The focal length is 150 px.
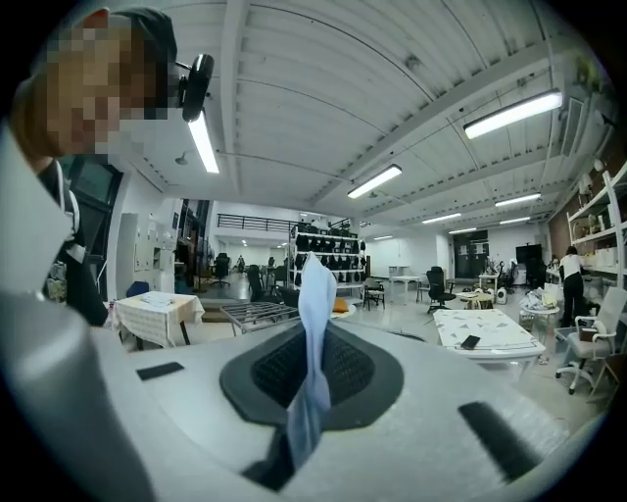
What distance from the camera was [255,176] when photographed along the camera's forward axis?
2802 millimetres

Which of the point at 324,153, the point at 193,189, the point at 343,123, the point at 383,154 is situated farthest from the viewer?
the point at 193,189

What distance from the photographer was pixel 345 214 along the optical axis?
4470 millimetres

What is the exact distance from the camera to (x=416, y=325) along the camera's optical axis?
2.401 m

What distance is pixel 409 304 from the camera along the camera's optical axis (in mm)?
3786

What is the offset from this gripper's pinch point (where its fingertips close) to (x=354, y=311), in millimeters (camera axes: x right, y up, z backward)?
(804, -1318, -2773)

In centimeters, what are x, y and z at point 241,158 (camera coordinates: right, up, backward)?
(-129.0, 151.5, -217.5)

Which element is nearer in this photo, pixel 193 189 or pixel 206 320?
pixel 206 320

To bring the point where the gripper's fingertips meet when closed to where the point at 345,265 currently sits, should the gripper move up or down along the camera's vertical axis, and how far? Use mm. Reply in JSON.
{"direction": "down", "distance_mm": 457}

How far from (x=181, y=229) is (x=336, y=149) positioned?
5.762 metres

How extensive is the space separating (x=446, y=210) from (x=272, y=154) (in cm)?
537.9

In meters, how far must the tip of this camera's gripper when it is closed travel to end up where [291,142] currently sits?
2.419

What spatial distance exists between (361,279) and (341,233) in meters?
1.405

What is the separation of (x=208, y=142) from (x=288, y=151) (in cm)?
120.0

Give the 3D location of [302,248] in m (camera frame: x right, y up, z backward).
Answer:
(-0.313, -0.062, -3.322)

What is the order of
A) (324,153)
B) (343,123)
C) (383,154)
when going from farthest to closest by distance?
(324,153), (383,154), (343,123)

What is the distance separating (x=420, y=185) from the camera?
2824 millimetres

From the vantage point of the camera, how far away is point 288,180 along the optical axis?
9.947 ft

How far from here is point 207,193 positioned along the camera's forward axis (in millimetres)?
3018

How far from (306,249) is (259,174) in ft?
6.283

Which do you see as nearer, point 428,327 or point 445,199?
point 428,327

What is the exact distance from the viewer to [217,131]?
1.518 meters

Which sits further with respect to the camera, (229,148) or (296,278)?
(296,278)

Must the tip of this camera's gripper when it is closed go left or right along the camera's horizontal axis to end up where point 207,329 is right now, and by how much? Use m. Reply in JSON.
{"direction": "left", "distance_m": 1.922}

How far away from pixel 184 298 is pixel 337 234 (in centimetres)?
340.9

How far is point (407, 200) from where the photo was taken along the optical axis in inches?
135.44

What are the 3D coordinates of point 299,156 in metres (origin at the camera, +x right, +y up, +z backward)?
(-0.279, 1.489, -2.227)
